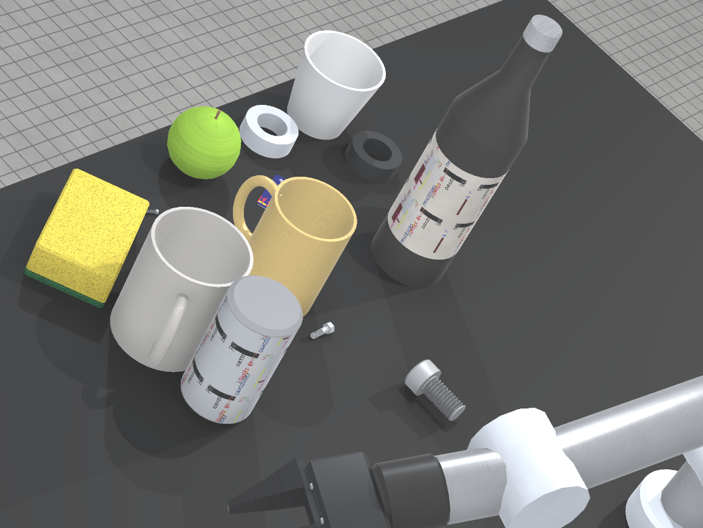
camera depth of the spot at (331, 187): 1.78 m.
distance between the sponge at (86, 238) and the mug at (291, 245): 0.18 m.
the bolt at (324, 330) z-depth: 1.80 m.
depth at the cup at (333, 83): 1.93 m.
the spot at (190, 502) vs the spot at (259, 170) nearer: The spot at (190, 502).
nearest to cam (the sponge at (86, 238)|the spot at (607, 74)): The sponge at (86, 238).
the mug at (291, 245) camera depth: 1.73 m.
